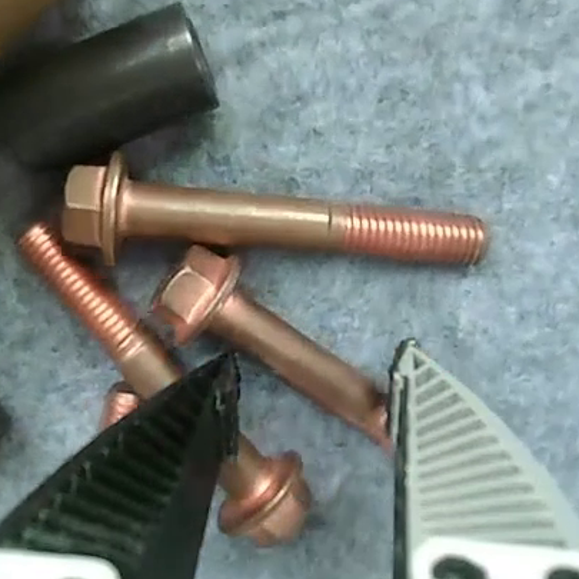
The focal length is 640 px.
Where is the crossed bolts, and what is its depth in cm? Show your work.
Pixel: (270, 213)
Edge pixels: (63, 209), (406, 208)
Size in the image = √((406 − 63)² + (209 − 208)²) = 343 px
Actual size ≈ 6.0 cm
Depth = focal length × actual size ÷ size in the image = 640 × 6.0 ÷ 343 = 11.2 cm
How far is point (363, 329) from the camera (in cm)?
12.6
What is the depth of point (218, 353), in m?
0.128
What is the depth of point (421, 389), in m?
0.109
